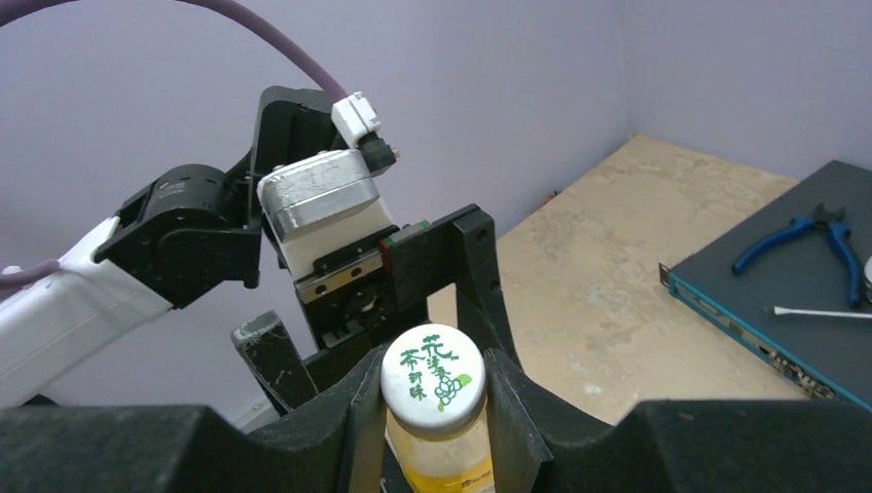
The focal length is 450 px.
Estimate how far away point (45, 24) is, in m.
0.440
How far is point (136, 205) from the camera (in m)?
0.277
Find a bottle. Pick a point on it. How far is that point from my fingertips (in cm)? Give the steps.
Where the fingertips would meet: pixel (436, 361), depth ≈ 14.6 cm
Bottle: pixel (434, 392), depth ≈ 11.8 cm
Forward = object depth − fingertip depth = 11.8 − 14.6 = -2.8 cm
Right of the fingertips ≈ 0.0 cm
Down from the fingertips ≈ 0.1 cm
Straight-line distance = √(forward² + right² + down²) = √((-2.8)² + 0.0² + 0.1²) = 2.8 cm
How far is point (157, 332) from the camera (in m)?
0.633
